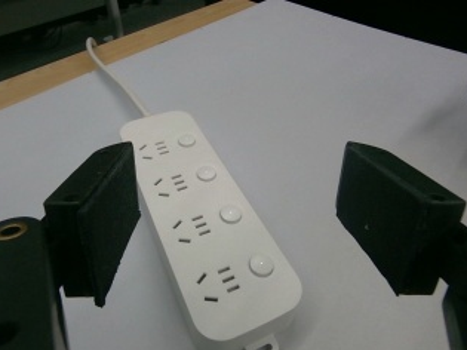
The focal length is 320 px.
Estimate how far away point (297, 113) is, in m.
0.358
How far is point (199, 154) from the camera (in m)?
0.265
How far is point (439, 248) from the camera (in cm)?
7.5
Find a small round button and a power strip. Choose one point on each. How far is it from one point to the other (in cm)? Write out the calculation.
Small round button: at (261, 263), depth ≈ 19.8 cm
Power strip: at (234, 279), depth ≈ 19.3 cm
Offset across the image ≈ 1.9 cm
Depth offset = 19.8 - 19.3 = 0.5 cm
Distance = sqrt(offset across the image^2 + depth offset^2) = sqrt(1.9^2 + 0.5^2) = 2.0 cm
